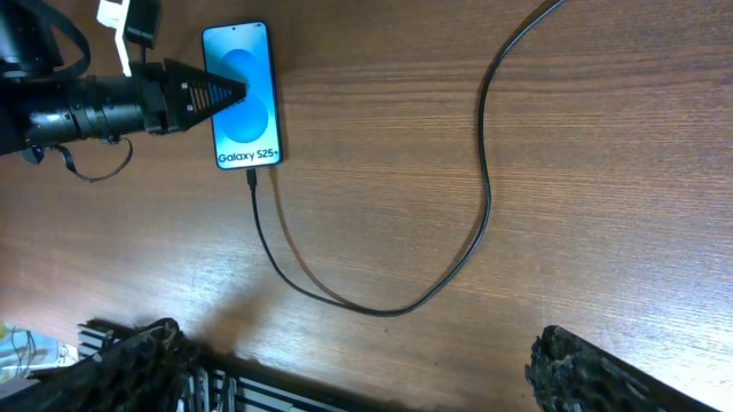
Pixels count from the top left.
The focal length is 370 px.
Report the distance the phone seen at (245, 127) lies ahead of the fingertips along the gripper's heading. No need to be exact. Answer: Roughly 14 inches.
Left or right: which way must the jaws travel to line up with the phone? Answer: Left.
